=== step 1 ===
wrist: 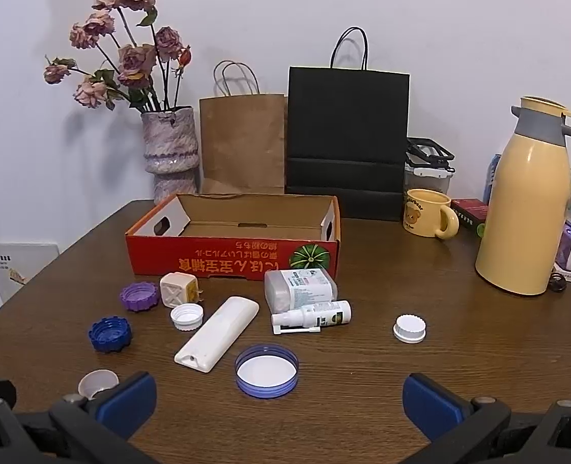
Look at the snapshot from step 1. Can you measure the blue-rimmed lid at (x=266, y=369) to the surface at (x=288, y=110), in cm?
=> 56.8 centimetres
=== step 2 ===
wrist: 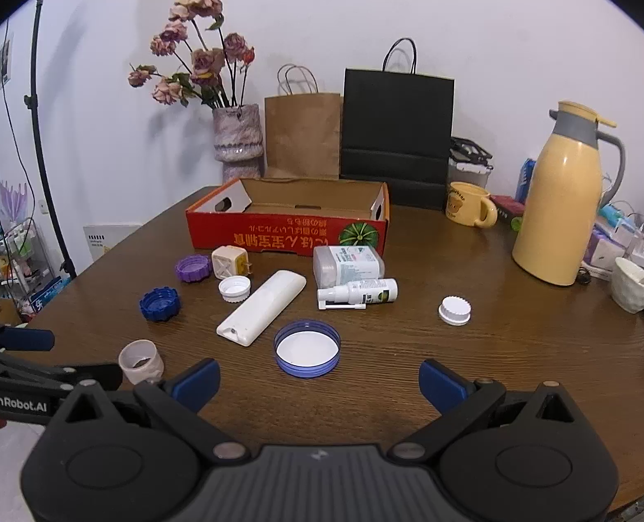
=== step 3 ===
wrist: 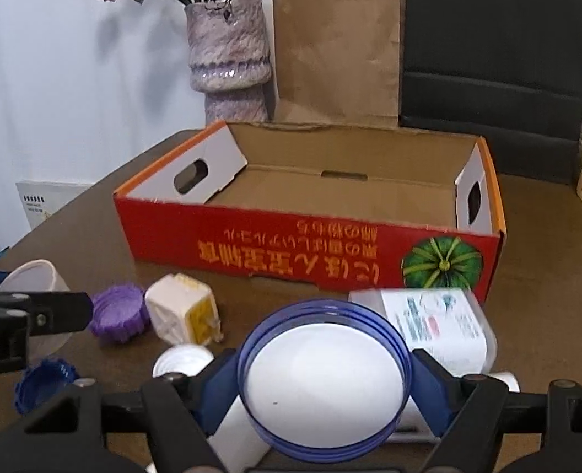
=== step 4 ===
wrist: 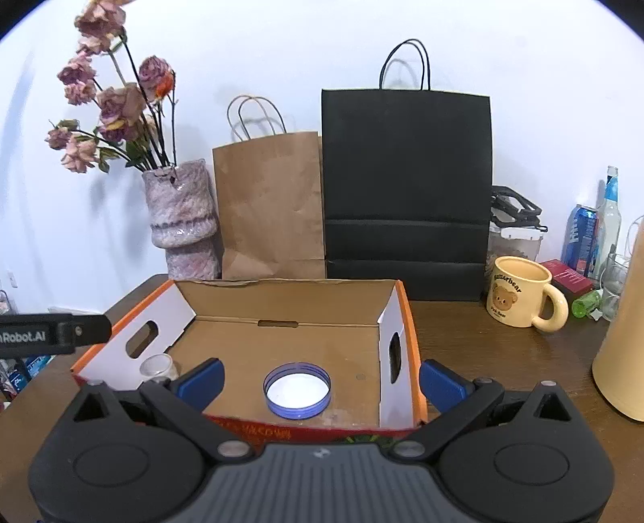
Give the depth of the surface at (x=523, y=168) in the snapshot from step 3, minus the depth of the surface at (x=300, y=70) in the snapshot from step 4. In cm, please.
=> 6.5 centimetres
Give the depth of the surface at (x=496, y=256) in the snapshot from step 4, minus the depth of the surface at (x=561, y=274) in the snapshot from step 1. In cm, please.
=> -13.0 centimetres
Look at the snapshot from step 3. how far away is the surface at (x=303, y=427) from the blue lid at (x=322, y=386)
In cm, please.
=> 1.5 centimetres
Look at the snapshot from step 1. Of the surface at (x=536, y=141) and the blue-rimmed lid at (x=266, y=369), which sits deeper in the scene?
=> the surface at (x=536, y=141)
